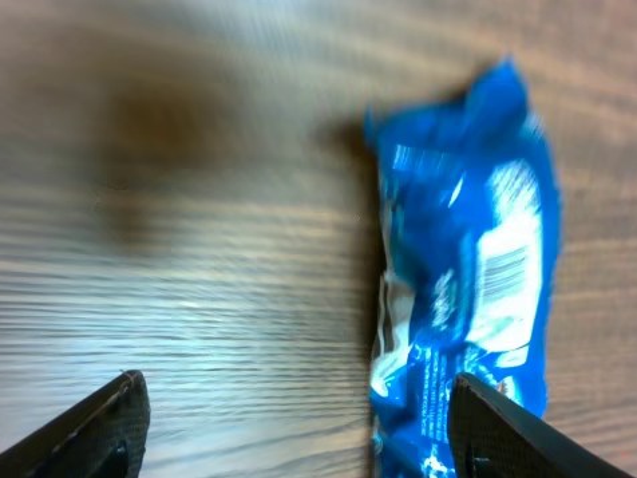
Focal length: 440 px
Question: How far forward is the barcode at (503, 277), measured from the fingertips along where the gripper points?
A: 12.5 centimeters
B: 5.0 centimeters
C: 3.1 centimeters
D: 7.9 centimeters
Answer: C

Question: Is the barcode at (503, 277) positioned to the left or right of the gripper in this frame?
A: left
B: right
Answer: B

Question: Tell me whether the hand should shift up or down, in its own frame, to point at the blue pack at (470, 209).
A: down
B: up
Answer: B

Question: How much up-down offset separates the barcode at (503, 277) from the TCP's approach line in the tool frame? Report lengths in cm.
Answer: 1.2 centimeters up

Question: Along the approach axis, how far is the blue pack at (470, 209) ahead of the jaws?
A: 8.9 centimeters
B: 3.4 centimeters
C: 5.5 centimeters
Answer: B

